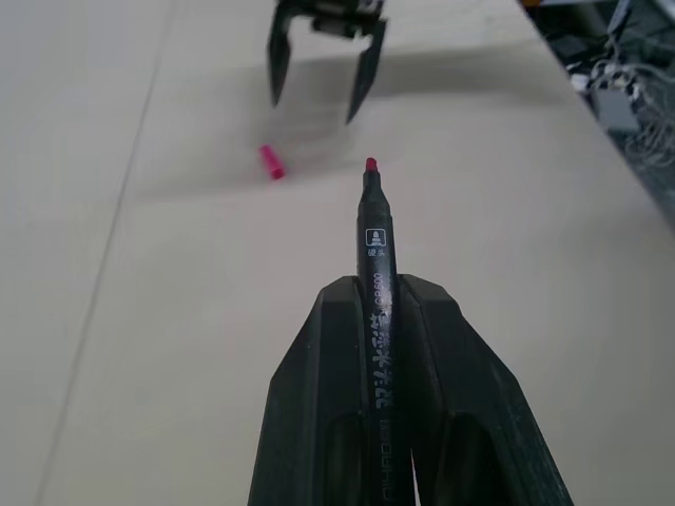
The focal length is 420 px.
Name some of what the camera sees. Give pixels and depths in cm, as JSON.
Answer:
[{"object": "marker", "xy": [374, 237], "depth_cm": 9.2}]

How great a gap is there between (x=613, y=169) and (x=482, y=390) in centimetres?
33.5

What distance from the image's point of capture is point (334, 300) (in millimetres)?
79

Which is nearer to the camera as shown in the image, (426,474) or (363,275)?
(426,474)

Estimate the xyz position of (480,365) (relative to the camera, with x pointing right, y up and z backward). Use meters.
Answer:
(0.022, -0.017, -0.064)

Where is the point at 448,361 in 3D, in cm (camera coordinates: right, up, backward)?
(1.7, -1.6, -6.4)

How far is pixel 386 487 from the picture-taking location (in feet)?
0.222

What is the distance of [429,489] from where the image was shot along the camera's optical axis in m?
0.063

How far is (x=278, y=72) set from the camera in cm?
31.8

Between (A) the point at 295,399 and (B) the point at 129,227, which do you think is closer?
(A) the point at 295,399

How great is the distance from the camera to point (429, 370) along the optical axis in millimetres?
63

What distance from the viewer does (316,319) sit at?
7.4 cm

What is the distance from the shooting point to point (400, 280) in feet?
0.295

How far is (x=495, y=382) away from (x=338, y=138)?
0.985 feet

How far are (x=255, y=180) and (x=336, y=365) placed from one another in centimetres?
27.6

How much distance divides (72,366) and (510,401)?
0.273 metres

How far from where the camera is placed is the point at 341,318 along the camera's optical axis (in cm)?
7.3

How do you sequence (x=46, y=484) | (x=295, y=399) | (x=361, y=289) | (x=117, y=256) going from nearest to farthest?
1. (x=295, y=399)
2. (x=361, y=289)
3. (x=46, y=484)
4. (x=117, y=256)
